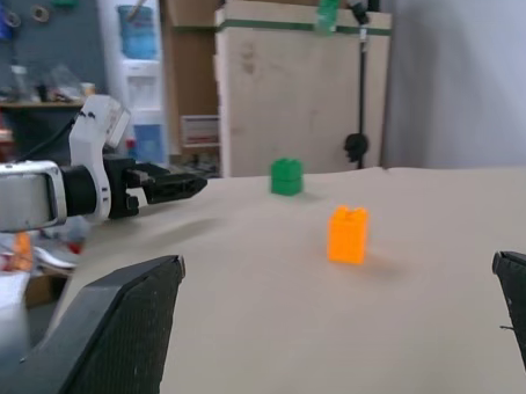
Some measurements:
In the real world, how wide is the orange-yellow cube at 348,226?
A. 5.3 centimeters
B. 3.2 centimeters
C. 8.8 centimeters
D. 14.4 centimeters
B.

